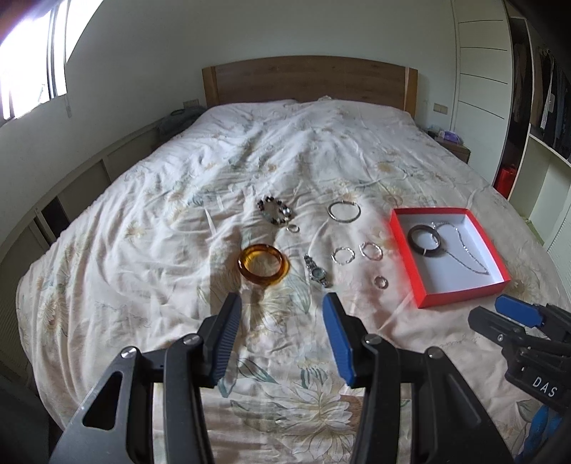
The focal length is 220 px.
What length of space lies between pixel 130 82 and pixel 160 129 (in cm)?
56.9

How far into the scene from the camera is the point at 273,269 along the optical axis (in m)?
0.358

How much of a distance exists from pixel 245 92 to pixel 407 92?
56.04 inches

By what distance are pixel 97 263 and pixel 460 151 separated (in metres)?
2.324

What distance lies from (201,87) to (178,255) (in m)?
1.951

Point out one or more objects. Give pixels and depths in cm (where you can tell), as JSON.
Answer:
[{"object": "silver bangle", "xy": [343, 212]}, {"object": "small ring", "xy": [381, 282]}, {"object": "red box", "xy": [464, 296], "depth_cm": 24.9}, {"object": "beaded bracelet", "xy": [275, 211]}, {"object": "wristwatch", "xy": [317, 275], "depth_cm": 33.8}, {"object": "wooden headboard", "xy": [308, 83], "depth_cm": 147.4}]

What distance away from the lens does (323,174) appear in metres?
0.586

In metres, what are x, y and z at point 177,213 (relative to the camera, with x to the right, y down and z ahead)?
(-0.233, -0.058, 0.444)

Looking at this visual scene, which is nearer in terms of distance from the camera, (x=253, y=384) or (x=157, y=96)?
(x=253, y=384)

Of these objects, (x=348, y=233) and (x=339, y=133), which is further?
(x=339, y=133)

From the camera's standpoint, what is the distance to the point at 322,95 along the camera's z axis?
1.531 m

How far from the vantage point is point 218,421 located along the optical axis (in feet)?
0.502

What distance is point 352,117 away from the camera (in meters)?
1.176

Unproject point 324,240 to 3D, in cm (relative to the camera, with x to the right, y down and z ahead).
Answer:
(7.5, 0.0, 39.4)

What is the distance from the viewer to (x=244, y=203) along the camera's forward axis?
480mm

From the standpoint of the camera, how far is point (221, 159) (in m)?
0.723

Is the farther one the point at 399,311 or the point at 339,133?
the point at 339,133

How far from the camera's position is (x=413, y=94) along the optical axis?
134.8cm
